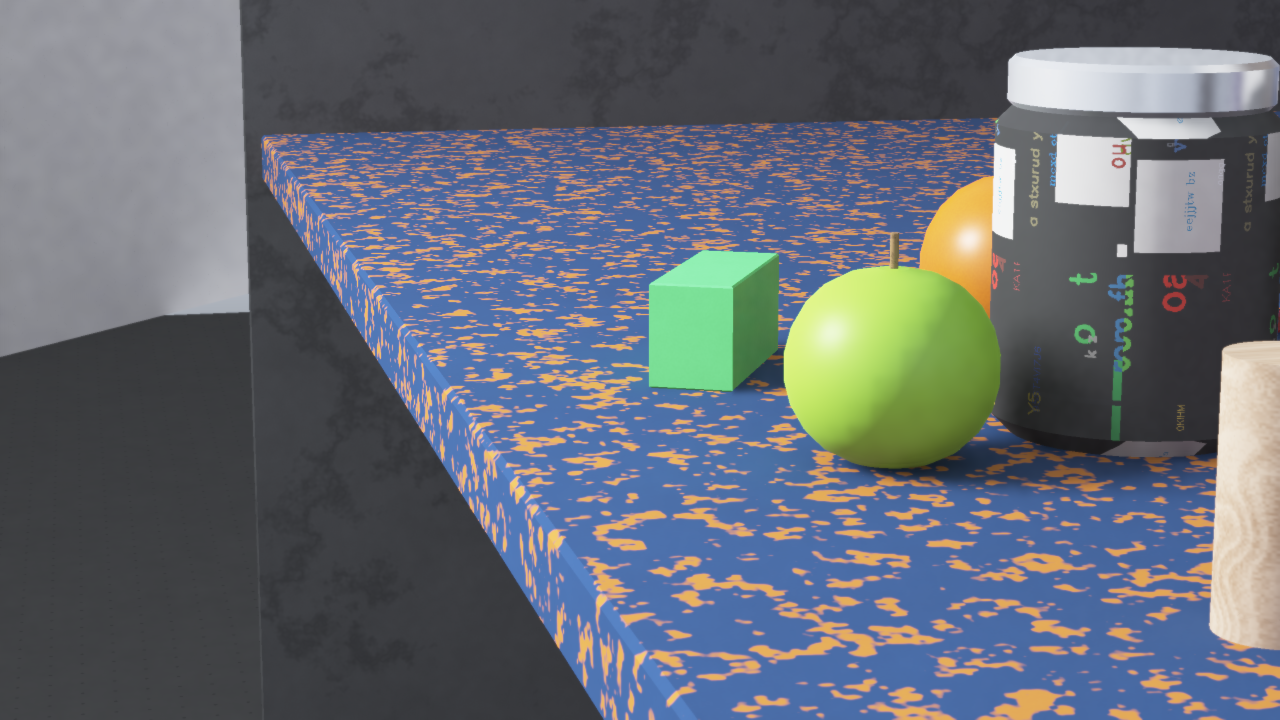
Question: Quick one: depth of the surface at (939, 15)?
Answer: 1.668m

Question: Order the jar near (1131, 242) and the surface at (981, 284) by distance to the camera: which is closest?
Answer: the jar near (1131, 242)

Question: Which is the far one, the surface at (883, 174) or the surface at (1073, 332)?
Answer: the surface at (883, 174)

